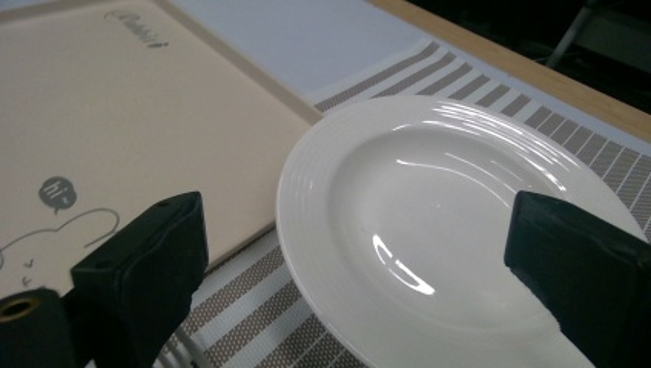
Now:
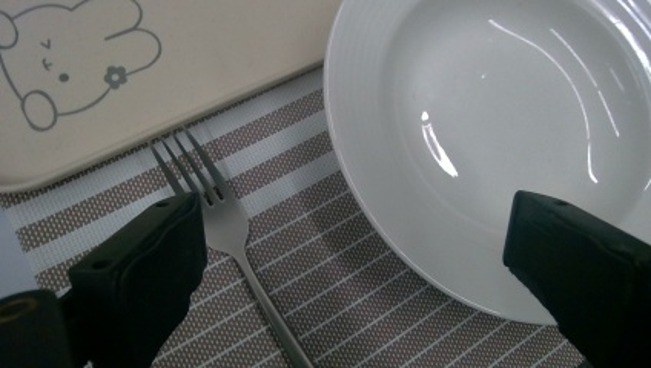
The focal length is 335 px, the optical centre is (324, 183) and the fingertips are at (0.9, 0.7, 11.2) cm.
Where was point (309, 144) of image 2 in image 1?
[279, 296]
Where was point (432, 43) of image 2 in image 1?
[363, 186]
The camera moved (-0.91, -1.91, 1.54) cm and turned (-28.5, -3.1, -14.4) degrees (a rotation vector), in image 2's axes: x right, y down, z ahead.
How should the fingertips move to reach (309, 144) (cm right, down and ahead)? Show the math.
Match in image 1: (279, 296)
Lens distortion: small
With the camera's turn undone = (279, 296) rotated by (28.5, 3.1, 14.4) degrees = (294, 114)
Shift in y = 114 - 144 = -30 px
Pixels from centre = 114 - 183 = -69 px
Depth = (focal length * move down - pixels from centre * move ahead) / shift = (335 * (-1.91) - (-69) * 1.54) / (-30) = (-639.85 - (-106.26)) / (-30) = -533.59 / (-30) = 17.8 cm
Right of the camera = (x - centre x) * depth / focal length = (309 - 324) * 17.8 / 335 = -0.8 cm
Down from the camera = (y - centre y) * depth / focal length = (144 - 183) * 17.8 / 335 = -2.1 cm
From the fingertips = (right, down, depth) - fingertips = (-0.8, -2.1, 17.8) - (0.9, 0.7, 11.2) = (-1.7, -2.8, 6.6) cm
Between the fingers? no
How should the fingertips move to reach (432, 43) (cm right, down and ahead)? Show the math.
Match in image 1: (363, 186)
Lens distortion: small
With the camera's turn undone = (363, 186) rotated by (28.5, 3.1, 14.4) degrees = (409, 21)
Shift in x = 409 - 432 = -23 px
Pixels from centre = 409 - 324 = 85 px
Depth = (focal length * move right - pixels from centre * move ahead) / shift = (335 * (-0.91) - 85 * 1.54) / (-23) = (-304.85 - 130.9) / (-23) = -435.75 / (-23) = 18.9 cm
Right of the camera = (x - centre x) * depth / focal length = (432 - 324) * 18.9 / 335 = 6.1 cm
Down from the camera = (y - centre y) * depth / focal length = (43 - 183) * 18.9 / 335 = -7.9 cm
From the fingertips = (right, down, depth) - fingertips = (6.1, -7.9, 18.9) - (0.9, 0.7, 11.2) = (5.2, -8.6, 7.7) cm
Between the fingers? no
